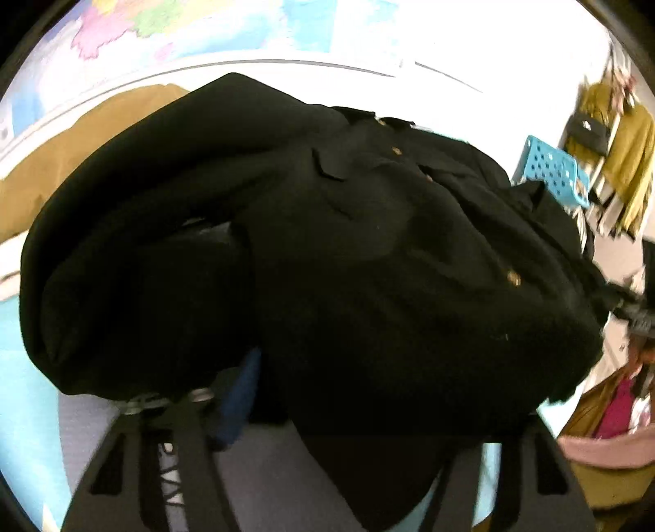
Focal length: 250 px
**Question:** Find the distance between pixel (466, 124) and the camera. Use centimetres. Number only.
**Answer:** 48.2

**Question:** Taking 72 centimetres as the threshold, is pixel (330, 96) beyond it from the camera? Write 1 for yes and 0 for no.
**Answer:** 0

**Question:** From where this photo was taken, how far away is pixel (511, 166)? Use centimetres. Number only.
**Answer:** 64.9

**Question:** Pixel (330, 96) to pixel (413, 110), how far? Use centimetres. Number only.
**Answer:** 18.6

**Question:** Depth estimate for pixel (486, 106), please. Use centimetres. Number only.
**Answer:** 44.9

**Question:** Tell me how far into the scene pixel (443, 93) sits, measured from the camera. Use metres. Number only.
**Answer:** 0.406

